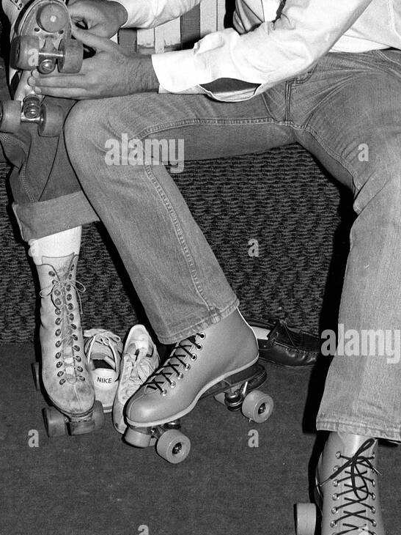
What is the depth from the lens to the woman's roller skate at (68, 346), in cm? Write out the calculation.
Opposite edges: (48, 260), (78, 434)
Real size across the line of sight ≈ 30.8 cm
Size in pixels = √((78 - 48)² + (434 - 260)²) = 177 px
Focal length ≈ 940 px
Depth = focal length · real size / size in pixels = 940 · 30.8 / 177 = 163.6 cm
